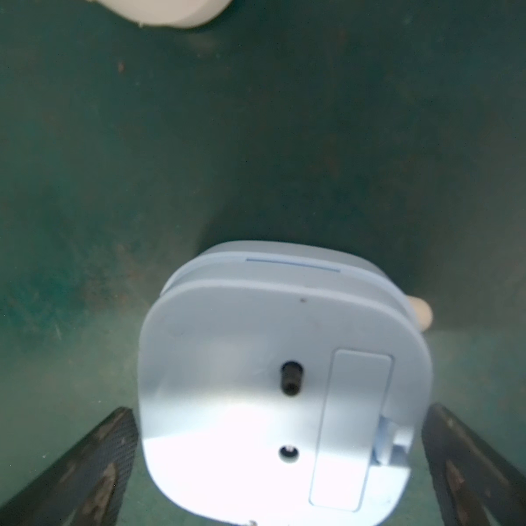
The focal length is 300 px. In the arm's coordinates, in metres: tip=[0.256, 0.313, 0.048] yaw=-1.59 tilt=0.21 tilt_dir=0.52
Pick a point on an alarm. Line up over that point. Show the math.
Alarm: pixel (256, 364)
Where the gripper would land: (274, 426)
Error right in the image ≈ -0.005 m
Error up in the image ≈ 0.022 m
Image right, in the arm's axes = (cos(yaw), sin(yaw)) = (cos(-1.59), sin(-1.59)) = (-0.019, -1.000)
Image up, in the arm's axes = (-sin(yaw), cos(yaw)) = (1.000, -0.019)
Move = error right × image right + error up × image up = -0.005 × (-0.019, -1.000) + 0.022 × (1.000, -0.019) = (0.022, 0.005) m
Goal = tip + move = (0.256, 0.313) + (0.022, 0.005) = (0.278, 0.318) m
Distance to move = √(0.022² + 0.005²) = 0.023 m
Lined up to begin with (within 0.02 m)? 0.023 ≥ 0.02, so no
